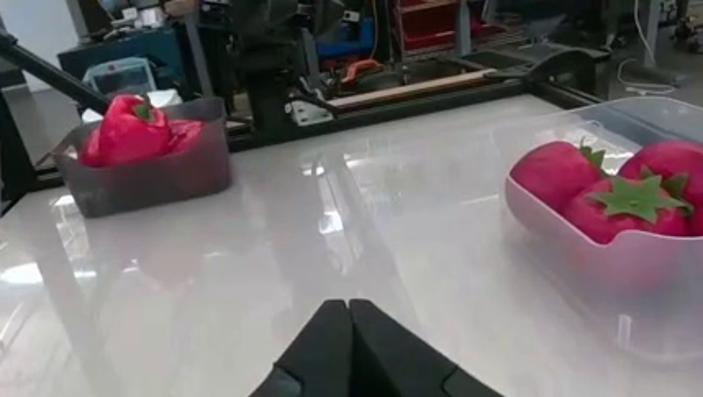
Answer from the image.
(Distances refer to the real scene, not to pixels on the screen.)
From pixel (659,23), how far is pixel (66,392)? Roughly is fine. 453 cm.
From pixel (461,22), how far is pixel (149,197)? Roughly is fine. 345 cm.
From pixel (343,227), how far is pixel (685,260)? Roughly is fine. 27 cm.
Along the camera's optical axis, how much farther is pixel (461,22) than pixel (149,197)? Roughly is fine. 310 cm.
